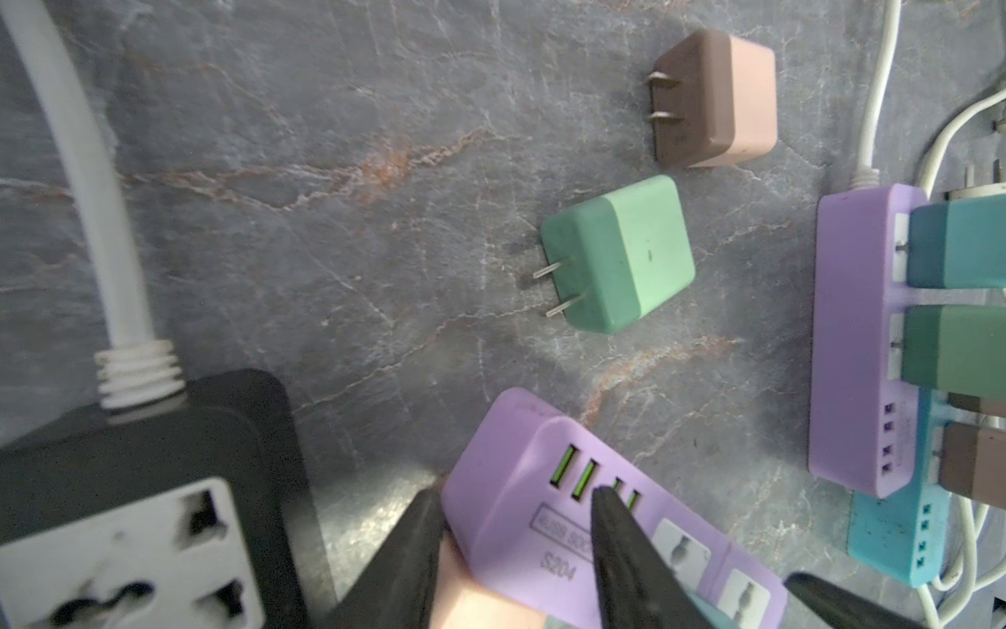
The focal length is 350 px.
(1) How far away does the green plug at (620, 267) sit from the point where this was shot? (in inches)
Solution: approx. 4.5in
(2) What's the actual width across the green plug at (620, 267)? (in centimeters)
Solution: approx. 5.0cm
